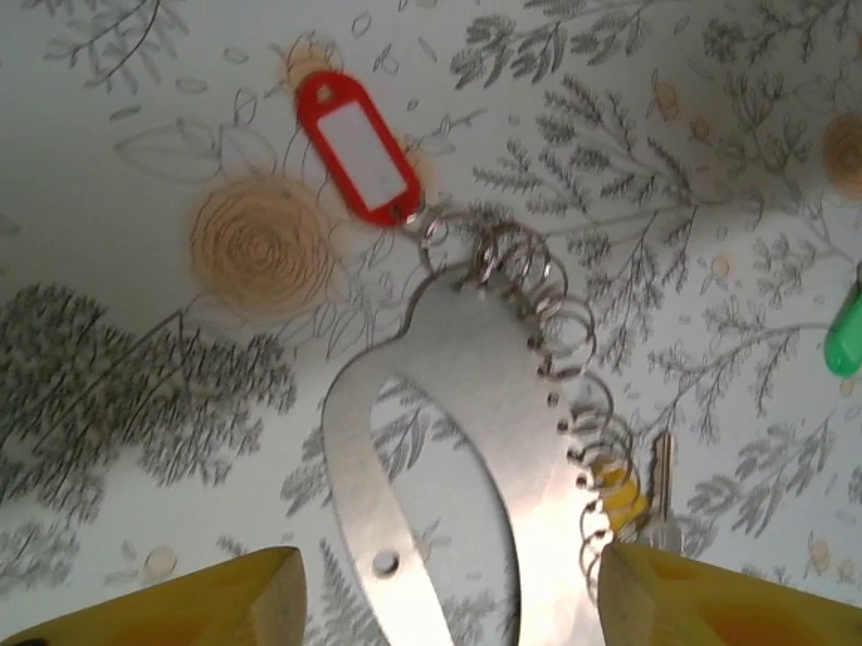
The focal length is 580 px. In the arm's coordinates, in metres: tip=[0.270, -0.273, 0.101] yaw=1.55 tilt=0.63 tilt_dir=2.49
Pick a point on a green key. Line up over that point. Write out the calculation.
Green key: at (861, 328)
Going straight down, the gripper lands at: (339, 487)
Offset right in the image ~ 0.230 m
Offset up in the image ~ 0.051 m
Image right, in the arm's axes = (cos(yaw), sin(yaw)) = (cos(1.55), sin(1.55)) = (0.021, 1.000)
Image up, in the arm's axes = (-sin(yaw), cos(yaw)) = (-1.000, 0.021)
Move = offset right * image right + offset up * image up = 0.230 * (0.021, 1.000) + 0.051 * (-1.000, 0.021) = (-0.046, 0.231) m
Target = tip + move = (0.270, -0.273) + (-0.046, 0.231) = (0.224, -0.042) m
Length of the move = sqrt((-0.046)**2 + 0.231**2) = 0.236 m
Already lined up (within 0.02 m)? 0.236 >= 0.02, so no
